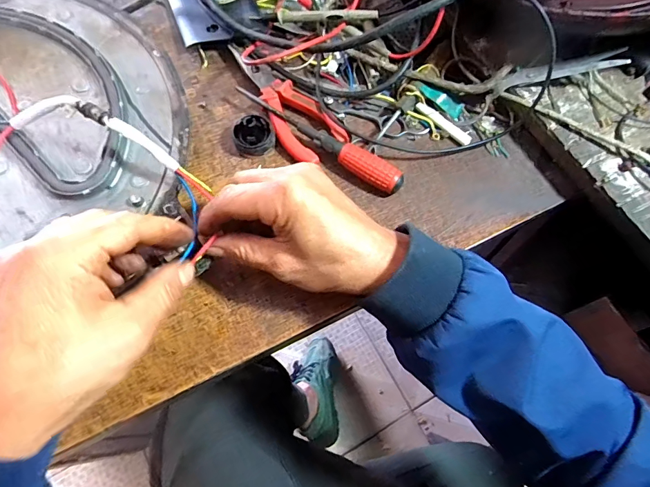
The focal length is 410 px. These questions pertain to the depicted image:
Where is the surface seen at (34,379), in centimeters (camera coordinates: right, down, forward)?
(-13.1, 6.2, 20.0)

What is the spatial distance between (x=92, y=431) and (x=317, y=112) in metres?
0.299

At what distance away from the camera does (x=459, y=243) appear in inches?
13.22

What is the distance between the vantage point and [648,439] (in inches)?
10.46

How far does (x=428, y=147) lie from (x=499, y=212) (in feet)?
0.287

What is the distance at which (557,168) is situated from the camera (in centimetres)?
34.4

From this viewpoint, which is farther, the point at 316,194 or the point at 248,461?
the point at 248,461

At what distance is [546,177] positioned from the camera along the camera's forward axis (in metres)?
0.354

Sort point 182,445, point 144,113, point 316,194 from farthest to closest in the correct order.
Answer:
point 182,445
point 144,113
point 316,194

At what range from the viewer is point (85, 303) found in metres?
0.216

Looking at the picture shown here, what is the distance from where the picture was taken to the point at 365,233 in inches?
10.53

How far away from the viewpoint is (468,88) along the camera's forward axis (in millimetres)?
353

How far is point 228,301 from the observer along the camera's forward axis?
1.059 ft

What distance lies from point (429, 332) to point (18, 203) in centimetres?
30.7

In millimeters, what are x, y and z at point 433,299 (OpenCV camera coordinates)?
(70, 36, 256)

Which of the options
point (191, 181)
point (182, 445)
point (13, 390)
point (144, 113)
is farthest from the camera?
point (182, 445)

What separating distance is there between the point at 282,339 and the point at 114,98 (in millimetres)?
232

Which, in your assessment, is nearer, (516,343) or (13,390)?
(13,390)

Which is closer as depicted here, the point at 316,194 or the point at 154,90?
the point at 316,194

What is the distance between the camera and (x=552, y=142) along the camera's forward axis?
0.339 metres

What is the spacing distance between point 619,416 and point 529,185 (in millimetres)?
194

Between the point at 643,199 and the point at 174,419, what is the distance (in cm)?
51.7

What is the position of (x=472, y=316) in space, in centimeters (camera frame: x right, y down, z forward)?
(9.4, 4.6, 25.2)
